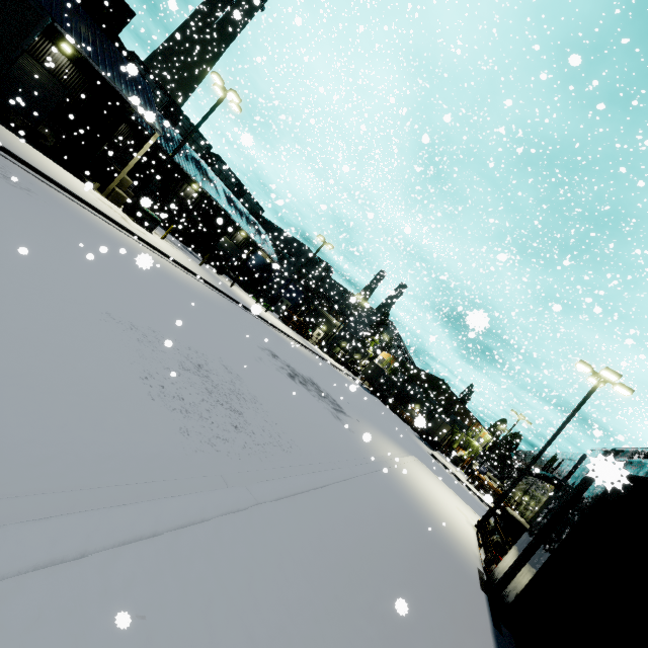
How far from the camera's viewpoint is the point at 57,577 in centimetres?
217

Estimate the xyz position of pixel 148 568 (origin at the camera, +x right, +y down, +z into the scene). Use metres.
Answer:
(-1.44, 2.00, 2.65)

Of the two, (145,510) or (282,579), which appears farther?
(282,579)

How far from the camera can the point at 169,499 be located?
337 cm

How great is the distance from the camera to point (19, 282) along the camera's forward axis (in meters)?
5.41

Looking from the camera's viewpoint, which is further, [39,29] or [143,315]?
[39,29]

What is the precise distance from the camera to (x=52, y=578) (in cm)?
214

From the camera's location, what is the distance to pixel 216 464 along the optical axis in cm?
507

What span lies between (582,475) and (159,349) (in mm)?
11257

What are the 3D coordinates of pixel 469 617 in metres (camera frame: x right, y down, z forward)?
(2.87, 5.78, 6.39)

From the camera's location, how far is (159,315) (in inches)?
364

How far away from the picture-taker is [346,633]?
3.64m

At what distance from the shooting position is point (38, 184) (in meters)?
11.9

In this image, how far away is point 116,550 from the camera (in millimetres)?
2586

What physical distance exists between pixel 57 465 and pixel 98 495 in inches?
20.1

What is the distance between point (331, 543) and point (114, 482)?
3290mm

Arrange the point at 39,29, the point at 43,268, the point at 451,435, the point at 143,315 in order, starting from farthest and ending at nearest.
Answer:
1. the point at 451,435
2. the point at 39,29
3. the point at 143,315
4. the point at 43,268

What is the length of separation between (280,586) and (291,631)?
0.43 meters

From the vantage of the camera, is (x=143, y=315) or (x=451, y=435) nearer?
(x=143, y=315)

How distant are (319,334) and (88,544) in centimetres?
4688

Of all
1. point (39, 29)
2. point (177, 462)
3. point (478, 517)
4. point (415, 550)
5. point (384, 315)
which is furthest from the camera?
point (384, 315)

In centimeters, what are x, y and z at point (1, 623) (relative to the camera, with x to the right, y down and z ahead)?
(-180, 167, 180)

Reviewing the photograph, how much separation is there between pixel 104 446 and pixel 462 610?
7.31 metres
